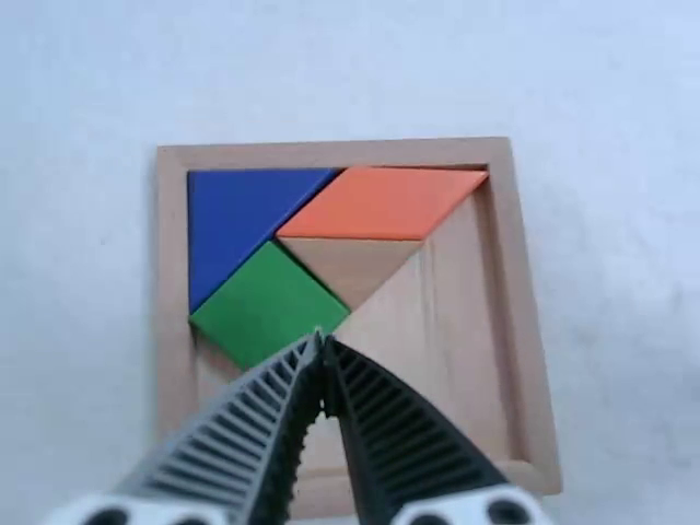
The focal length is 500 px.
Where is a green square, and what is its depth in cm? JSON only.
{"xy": [268, 306], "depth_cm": 14.8}
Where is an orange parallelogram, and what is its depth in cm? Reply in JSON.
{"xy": [383, 202], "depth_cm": 15.5}
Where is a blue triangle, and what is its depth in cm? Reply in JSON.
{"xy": [235, 213], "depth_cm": 15.2}
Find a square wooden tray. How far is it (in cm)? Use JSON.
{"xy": [525, 328], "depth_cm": 15.2}
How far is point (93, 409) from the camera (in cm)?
14.9
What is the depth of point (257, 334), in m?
0.147
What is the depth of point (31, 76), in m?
0.155
